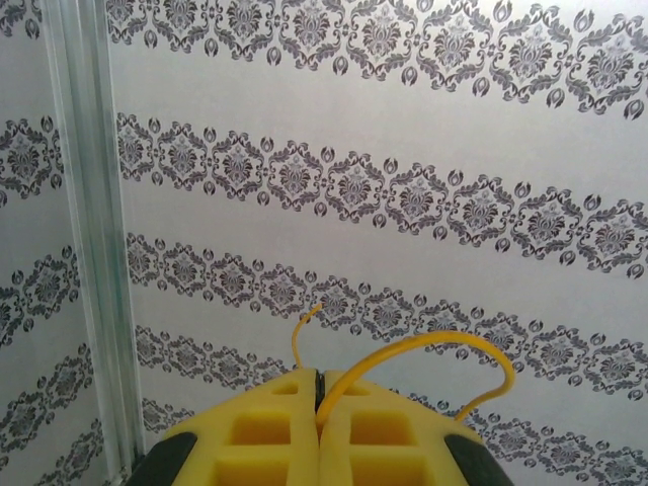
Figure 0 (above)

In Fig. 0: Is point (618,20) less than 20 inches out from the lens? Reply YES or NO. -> YES
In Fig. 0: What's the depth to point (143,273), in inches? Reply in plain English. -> Seen from the camera, point (143,273) lies at a depth of 19.0 inches.
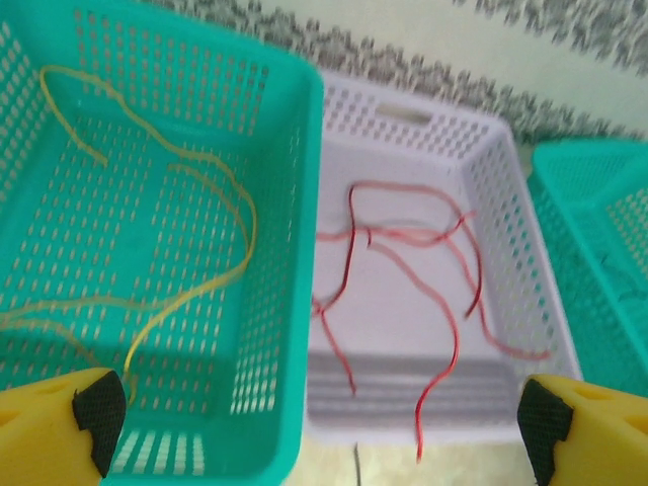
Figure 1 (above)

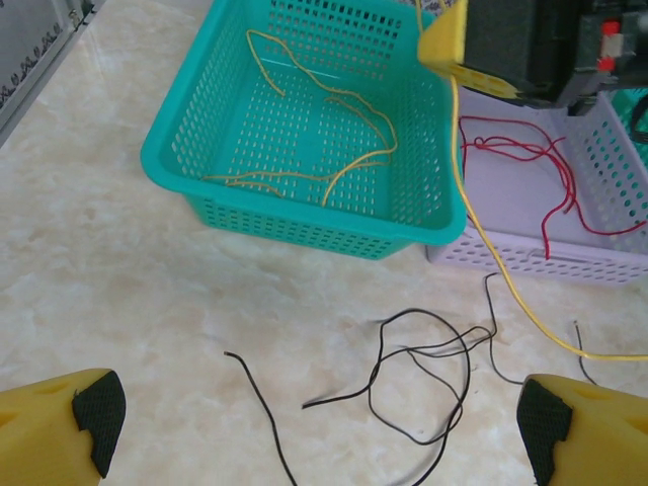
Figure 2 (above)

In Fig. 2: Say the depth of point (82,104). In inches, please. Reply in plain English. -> From the lens, point (82,104) is about 17.5 inches away.
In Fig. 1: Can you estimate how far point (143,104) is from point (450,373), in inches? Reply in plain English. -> Point (450,373) and point (143,104) sit about 15.8 inches from each other.
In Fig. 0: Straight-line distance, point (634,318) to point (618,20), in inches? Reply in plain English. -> Taking depth into account, point (634,318) and point (618,20) are 10.5 inches apart.
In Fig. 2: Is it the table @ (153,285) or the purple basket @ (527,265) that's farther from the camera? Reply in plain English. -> From the camera's viewpoint, the farther of the table @ (153,285) and the purple basket @ (527,265) is the purple basket.
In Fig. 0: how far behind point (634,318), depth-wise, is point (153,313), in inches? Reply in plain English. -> The front-to-back separation from point (634,318) back to point (153,313) is 4.9 inches.
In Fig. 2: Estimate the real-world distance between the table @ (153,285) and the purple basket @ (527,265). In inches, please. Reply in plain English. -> From the table @ (153,285) to the purple basket @ (527,265) it is 14.5 inches.
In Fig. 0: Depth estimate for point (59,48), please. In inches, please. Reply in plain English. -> Seen from the camera, point (59,48) lies at a depth of 13.8 inches.
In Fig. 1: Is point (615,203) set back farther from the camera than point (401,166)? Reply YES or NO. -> YES
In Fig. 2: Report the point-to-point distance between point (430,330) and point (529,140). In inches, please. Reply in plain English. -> Between point (430,330) and point (529,140), the distance is 13.9 inches.
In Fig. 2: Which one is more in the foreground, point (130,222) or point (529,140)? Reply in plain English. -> In the depth comparison of point (130,222) and point (529,140), the closer one is point (130,222).
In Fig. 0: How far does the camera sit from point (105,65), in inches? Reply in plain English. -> Along the camera's viewing axis, point (105,65) is 14.9 inches out.
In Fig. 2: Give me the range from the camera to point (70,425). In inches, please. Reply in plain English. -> From where the picture was taken, point (70,425) is about 3.0 inches away.
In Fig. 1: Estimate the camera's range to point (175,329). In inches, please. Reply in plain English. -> The scene depth at point (175,329) is 12.9 inches.
